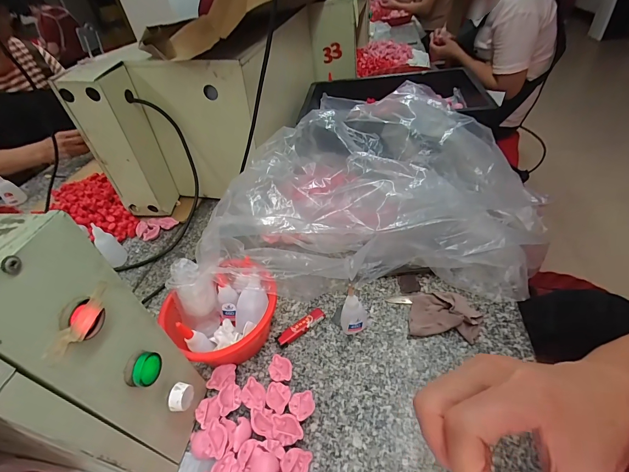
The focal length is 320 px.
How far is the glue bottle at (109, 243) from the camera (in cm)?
58.0
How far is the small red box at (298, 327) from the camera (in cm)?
44.4
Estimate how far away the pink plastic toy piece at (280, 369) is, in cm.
39.7
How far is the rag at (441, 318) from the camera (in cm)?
42.5
